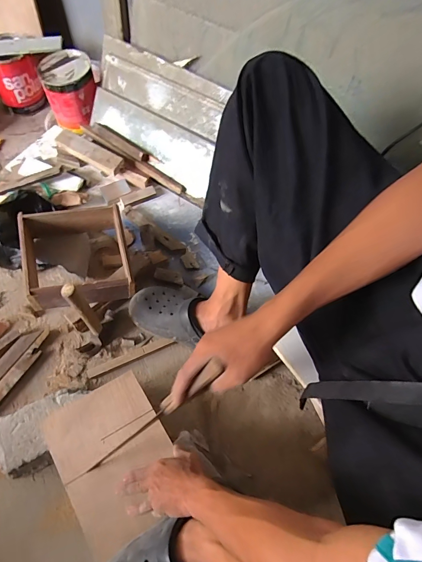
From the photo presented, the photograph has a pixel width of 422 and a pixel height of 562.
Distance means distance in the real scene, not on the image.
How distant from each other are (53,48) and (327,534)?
4.247ft

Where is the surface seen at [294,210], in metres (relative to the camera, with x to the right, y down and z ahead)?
(0.121, -0.102, 0.535)

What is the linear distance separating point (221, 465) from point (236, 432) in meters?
0.074

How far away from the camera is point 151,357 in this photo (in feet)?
2.421

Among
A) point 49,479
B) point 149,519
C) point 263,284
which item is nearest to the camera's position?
point 149,519

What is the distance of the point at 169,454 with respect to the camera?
0.558 meters

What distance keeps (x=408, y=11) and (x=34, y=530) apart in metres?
1.138

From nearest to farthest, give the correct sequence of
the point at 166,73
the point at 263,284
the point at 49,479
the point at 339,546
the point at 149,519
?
the point at 339,546 → the point at 149,519 → the point at 49,479 → the point at 263,284 → the point at 166,73

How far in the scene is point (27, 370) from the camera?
0.673 meters

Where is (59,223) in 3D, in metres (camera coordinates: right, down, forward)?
(-0.350, -0.128, 0.739)

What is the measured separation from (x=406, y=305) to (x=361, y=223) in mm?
103

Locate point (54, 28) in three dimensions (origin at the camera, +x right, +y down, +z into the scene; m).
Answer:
(-0.493, -0.769, 1.081)

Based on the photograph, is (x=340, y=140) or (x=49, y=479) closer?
(x=340, y=140)

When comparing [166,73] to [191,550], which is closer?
[191,550]

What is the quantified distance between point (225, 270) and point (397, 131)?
0.452 meters

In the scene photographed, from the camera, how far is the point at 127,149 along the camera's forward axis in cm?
96.8

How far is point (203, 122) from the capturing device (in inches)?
36.45

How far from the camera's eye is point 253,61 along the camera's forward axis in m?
0.516

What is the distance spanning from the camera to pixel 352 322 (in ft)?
1.434

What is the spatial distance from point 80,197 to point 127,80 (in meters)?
0.348

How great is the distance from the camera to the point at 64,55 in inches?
39.39

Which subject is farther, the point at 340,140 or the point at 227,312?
the point at 227,312

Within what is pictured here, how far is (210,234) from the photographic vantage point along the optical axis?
660 millimetres
